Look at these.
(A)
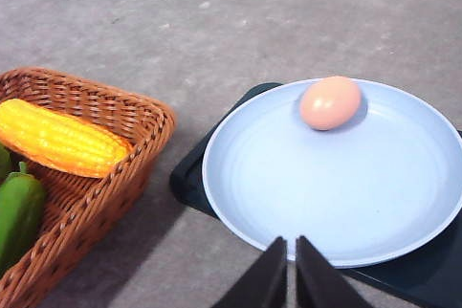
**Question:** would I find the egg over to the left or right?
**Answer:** right

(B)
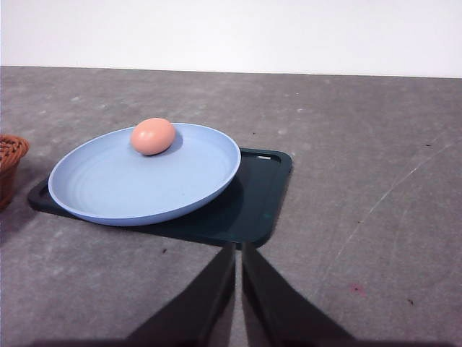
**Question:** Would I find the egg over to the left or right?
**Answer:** left

